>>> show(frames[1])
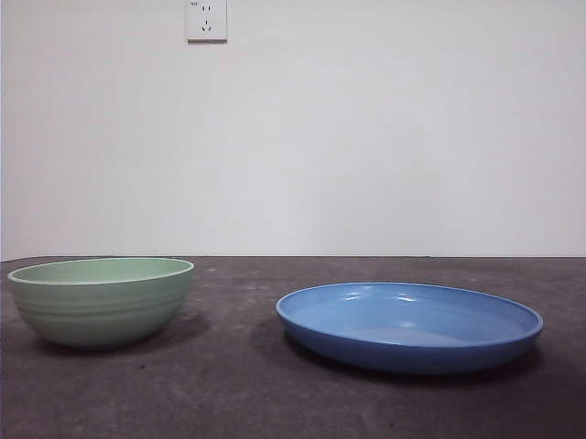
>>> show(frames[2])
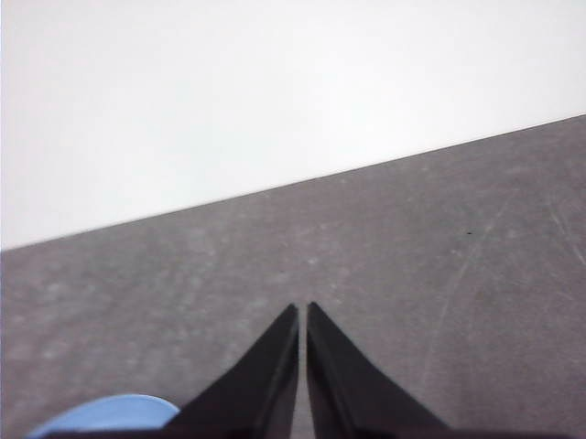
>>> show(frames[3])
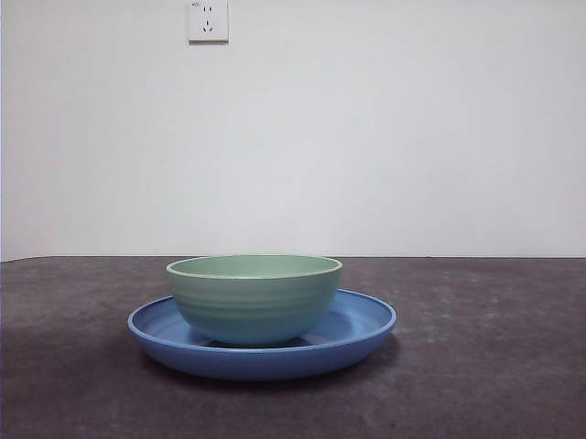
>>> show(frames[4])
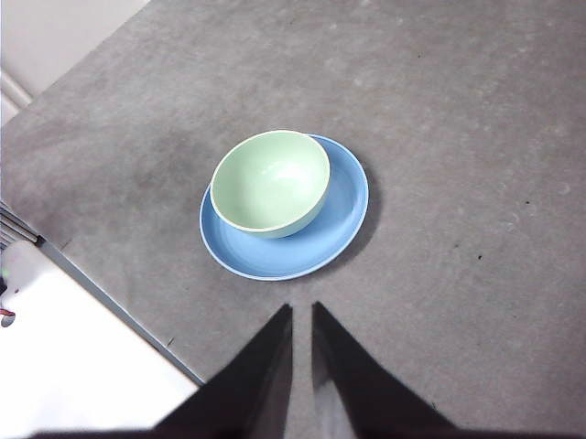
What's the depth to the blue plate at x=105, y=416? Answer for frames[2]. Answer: 13.7 inches
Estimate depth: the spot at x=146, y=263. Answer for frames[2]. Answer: 24.1 inches
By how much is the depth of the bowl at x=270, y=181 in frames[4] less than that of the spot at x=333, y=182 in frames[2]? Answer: 8.2 inches
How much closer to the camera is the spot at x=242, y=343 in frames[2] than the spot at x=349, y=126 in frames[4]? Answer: 4.8 inches
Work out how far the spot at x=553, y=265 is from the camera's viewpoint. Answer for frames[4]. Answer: 15.3 inches
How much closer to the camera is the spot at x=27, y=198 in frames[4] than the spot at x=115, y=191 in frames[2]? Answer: 6.0 inches
